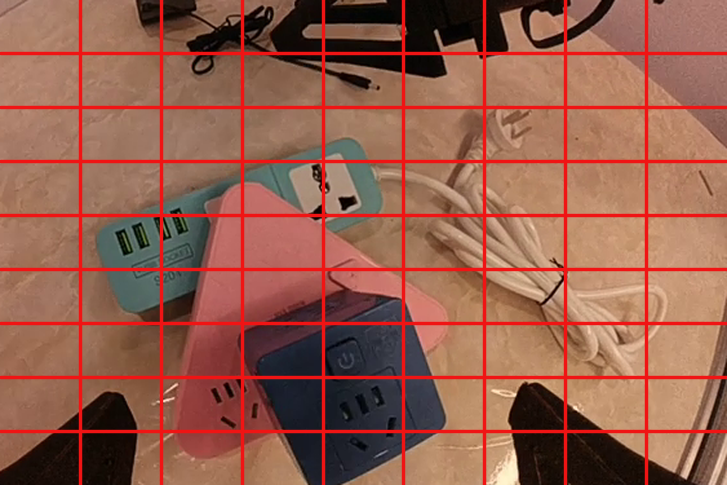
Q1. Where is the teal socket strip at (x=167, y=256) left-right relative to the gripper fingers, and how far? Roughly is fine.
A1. 77 mm left

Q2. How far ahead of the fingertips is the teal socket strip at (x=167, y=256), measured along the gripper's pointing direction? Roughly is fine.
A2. 125 mm

